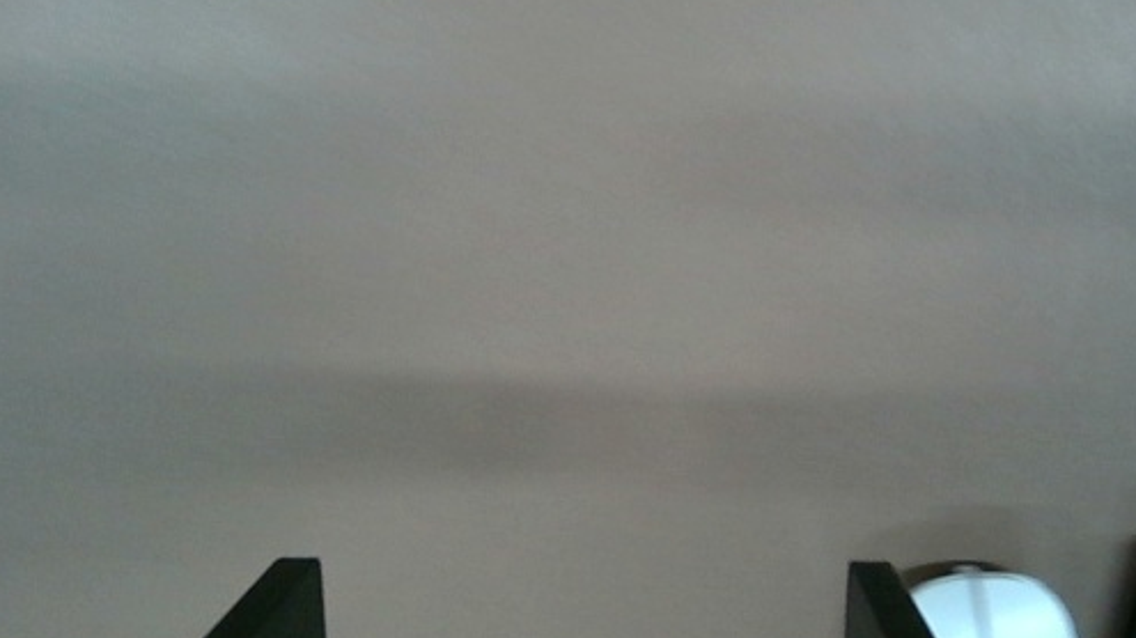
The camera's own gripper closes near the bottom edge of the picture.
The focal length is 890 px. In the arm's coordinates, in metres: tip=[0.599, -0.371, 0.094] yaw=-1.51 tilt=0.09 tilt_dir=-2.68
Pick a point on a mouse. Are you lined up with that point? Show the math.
Mouse: pixel (1006, 629)
Going straight down, the gripper lands at: (593, 425)
Error right in the image ≈ 0.120 m
Error up in the image ≈ -0.061 m
Image right, in the arm's axes = (cos(yaw), sin(yaw)) = (cos(-1.51), sin(-1.51)) = (0.061, -0.998)
Image up, in the arm's axes = (-sin(yaw), cos(yaw)) = (0.998, 0.061)
Move = error right × image right + error up × image up = 0.120 × (0.061, -0.998) + (-0.061) × (0.998, 0.061) = (-0.054, -0.123) m
Target = tip + move = (0.599, -0.371) + (-0.054, -0.123) = (0.545, -0.494) m
Distance to move = √((-0.054)² + (-0.123)²) = 0.134 m
Lined up (within 0.02 m)? 0.134 ≥ 0.02, so no
